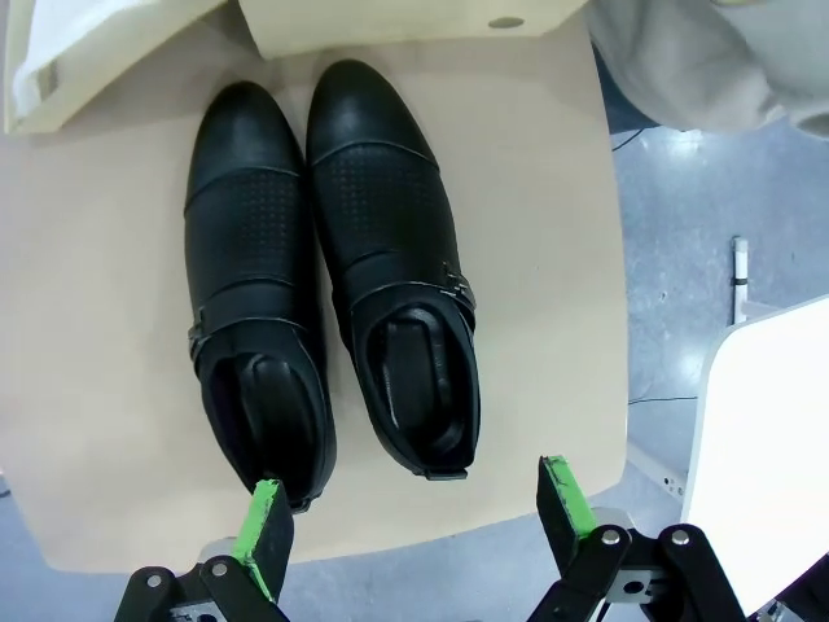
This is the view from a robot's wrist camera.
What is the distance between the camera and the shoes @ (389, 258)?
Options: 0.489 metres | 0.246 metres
0.246 metres

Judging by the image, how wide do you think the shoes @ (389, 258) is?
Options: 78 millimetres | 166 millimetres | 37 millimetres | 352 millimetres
78 millimetres

